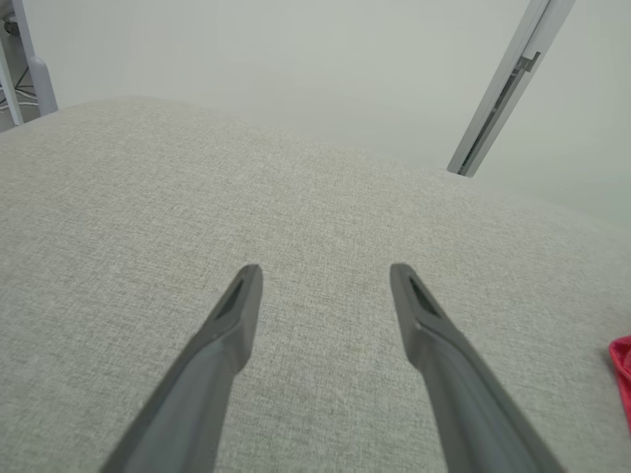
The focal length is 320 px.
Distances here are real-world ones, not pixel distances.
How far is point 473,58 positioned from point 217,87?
1.677ft

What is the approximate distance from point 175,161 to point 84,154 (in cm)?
7.0

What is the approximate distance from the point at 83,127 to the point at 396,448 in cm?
36.1

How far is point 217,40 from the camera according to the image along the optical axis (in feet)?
2.058

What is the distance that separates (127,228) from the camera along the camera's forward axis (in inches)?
8.20

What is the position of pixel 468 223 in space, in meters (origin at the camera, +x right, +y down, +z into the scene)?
(0.138, -0.011, 0.286)

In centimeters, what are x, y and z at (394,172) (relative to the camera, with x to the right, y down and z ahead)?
(8.7, -7.0, 35.2)

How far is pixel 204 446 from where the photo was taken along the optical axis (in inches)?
2.56

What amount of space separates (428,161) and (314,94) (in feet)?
0.930

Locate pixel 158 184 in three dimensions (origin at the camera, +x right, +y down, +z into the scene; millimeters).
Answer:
(-117, -38, 248)

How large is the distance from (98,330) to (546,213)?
1.325 ft

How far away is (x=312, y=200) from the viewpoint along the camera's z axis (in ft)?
0.879

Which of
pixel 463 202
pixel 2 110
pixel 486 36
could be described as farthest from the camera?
pixel 2 110

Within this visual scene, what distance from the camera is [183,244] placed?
8.06 inches

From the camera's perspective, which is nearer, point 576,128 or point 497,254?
point 497,254

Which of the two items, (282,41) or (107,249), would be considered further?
(282,41)

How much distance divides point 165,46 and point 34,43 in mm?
307

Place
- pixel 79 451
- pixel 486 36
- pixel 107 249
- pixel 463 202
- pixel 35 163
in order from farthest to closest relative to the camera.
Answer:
1. pixel 486 36
2. pixel 463 202
3. pixel 35 163
4. pixel 107 249
5. pixel 79 451

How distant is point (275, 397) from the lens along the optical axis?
0.147 meters

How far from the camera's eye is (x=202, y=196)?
246mm

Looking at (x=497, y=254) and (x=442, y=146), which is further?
(x=442, y=146)

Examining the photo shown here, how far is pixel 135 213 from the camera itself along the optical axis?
220mm

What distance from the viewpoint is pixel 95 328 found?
157 millimetres
